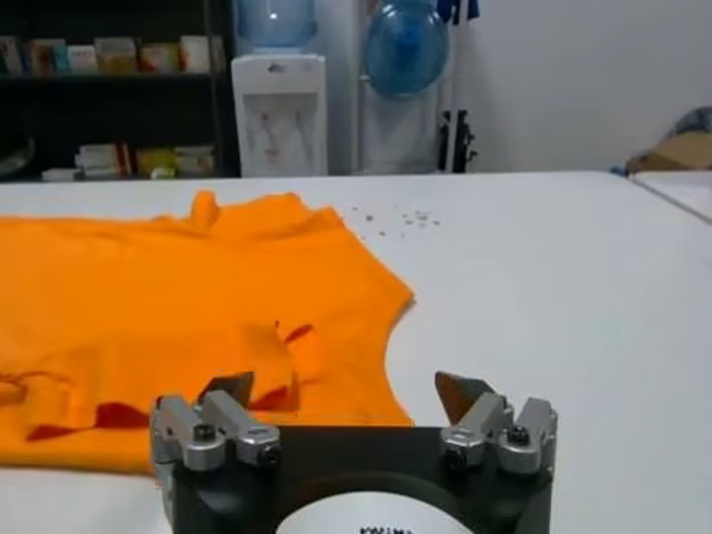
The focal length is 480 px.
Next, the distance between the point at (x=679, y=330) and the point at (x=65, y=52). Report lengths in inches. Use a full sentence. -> The point at (x=679, y=330) and the point at (x=65, y=52) sit about 79.4 inches from each other.
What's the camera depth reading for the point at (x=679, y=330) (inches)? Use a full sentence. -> The camera sees the point at (x=679, y=330) at a depth of 13.1 inches.
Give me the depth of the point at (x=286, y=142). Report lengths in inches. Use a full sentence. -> Looking through the camera, the point at (x=286, y=142) is about 62.8 inches away.
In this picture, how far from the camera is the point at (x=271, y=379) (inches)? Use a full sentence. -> Relative to the camera, the point at (x=271, y=379) sits at a depth of 10.5 inches.
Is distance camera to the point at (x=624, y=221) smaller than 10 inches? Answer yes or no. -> no
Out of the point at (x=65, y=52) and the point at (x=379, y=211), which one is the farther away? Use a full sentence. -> Of the point at (x=65, y=52) and the point at (x=379, y=211), the camera is farther from the point at (x=65, y=52).
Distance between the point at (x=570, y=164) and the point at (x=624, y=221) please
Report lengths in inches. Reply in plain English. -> Straight-line distance, the point at (x=570, y=164) to the point at (x=624, y=221): 68.1 inches.
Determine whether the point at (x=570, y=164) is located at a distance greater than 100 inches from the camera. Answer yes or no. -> no
